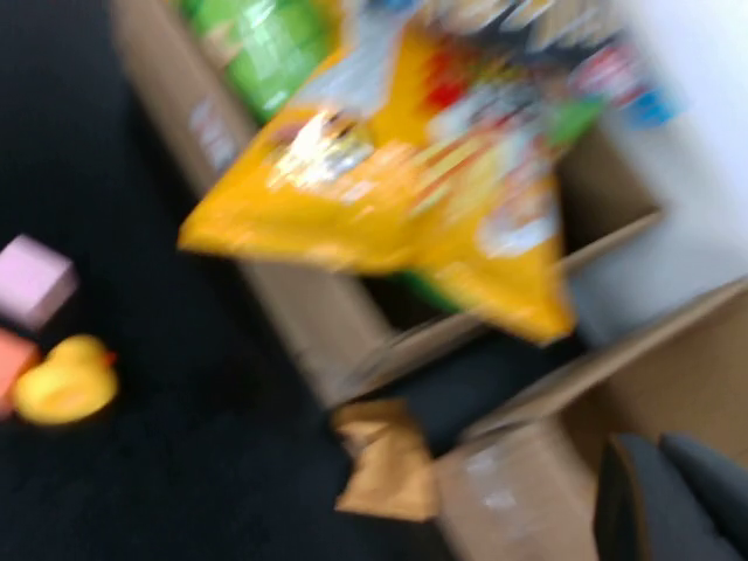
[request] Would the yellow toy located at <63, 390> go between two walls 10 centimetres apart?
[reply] yes
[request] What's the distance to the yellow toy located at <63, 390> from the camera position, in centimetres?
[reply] 41.0
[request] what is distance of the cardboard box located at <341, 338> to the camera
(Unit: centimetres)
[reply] 39.9
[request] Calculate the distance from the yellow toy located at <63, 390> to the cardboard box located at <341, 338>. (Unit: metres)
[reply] 0.163
